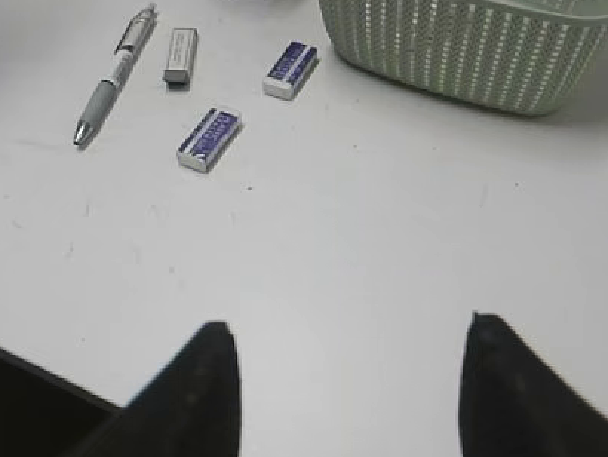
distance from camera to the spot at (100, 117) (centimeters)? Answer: Roughly 48.7cm
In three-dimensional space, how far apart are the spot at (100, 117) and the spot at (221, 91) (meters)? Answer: Roughly 0.080m
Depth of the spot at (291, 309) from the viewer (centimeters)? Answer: Roughly 39.4cm
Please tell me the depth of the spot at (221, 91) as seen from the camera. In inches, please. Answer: Roughly 19.7in
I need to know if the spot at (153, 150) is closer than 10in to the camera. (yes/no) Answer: No
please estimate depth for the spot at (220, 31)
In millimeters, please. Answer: Roughly 540mm
